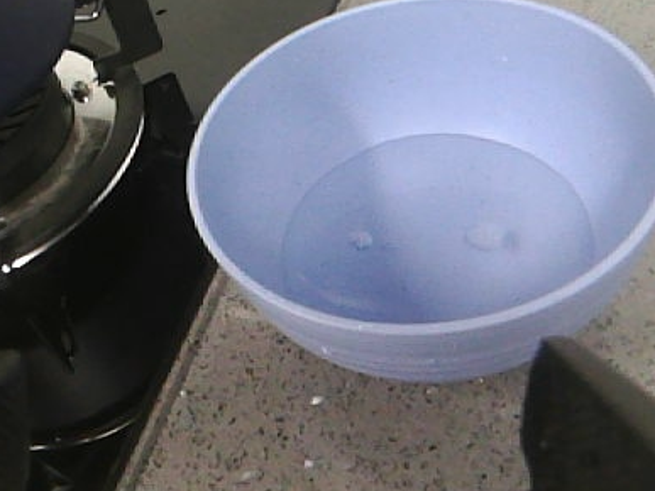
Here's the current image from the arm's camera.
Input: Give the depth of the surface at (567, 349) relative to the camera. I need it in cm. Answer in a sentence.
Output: In camera coordinates, the surface at (567, 349) has a depth of 11 cm.
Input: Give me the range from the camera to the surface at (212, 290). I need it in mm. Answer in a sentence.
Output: The surface at (212, 290) sits 325 mm from the camera.
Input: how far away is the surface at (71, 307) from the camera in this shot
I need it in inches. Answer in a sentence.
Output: The camera is separated from the surface at (71, 307) by 13 in.
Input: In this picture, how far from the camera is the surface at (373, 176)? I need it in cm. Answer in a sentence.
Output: In this image, the depth of the surface at (373, 176) is roughly 31 cm.
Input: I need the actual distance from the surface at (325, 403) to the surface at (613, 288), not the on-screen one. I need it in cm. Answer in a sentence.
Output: The direct distance between the surface at (325, 403) and the surface at (613, 288) works out to 11 cm.
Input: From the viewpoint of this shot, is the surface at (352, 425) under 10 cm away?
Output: no
